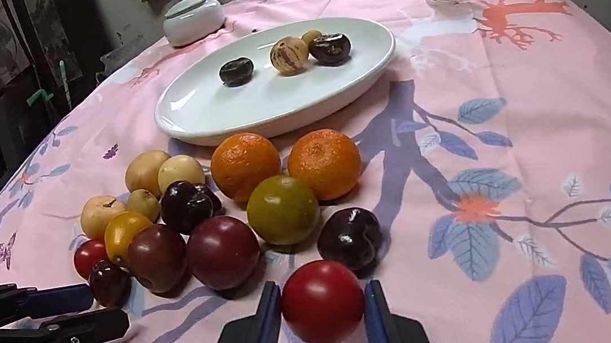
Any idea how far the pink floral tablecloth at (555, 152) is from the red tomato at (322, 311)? About 7.3 inches.
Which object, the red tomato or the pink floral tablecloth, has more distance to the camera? The pink floral tablecloth.
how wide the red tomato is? About 1.2 inches.
